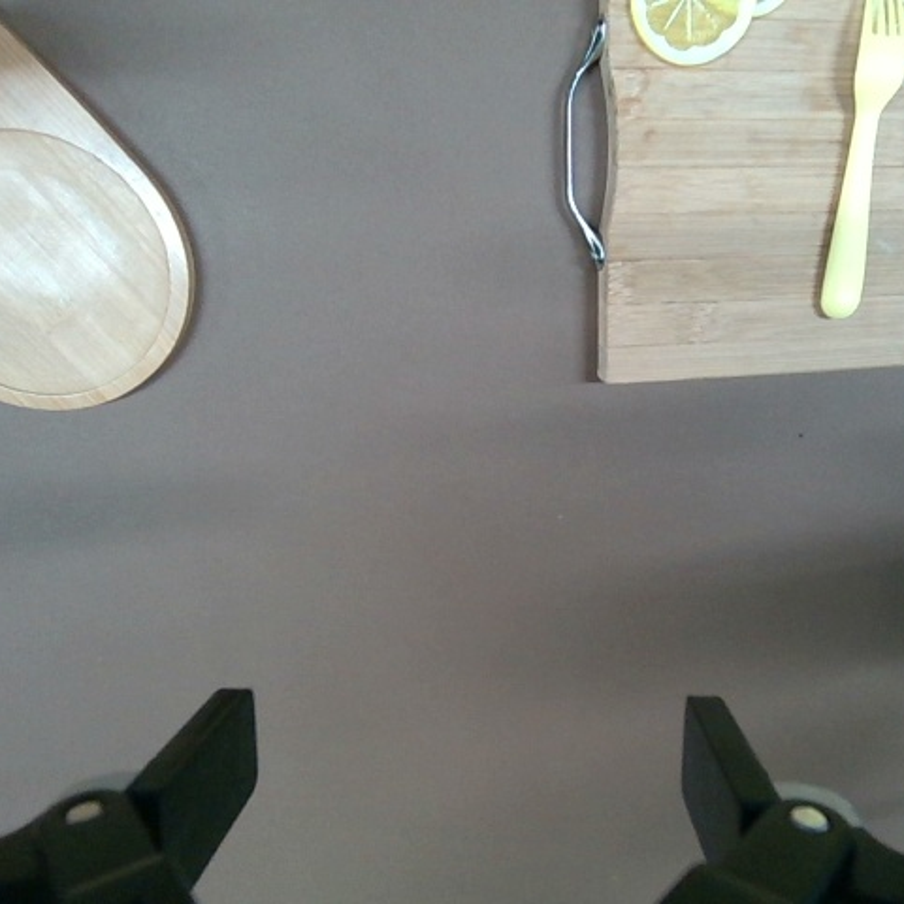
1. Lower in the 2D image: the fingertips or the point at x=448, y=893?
the point at x=448, y=893
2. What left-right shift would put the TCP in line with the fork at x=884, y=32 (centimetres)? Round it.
19 cm right
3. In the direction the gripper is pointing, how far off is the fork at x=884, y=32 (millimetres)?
approximately 211 mm
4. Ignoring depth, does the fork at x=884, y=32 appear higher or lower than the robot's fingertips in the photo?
higher
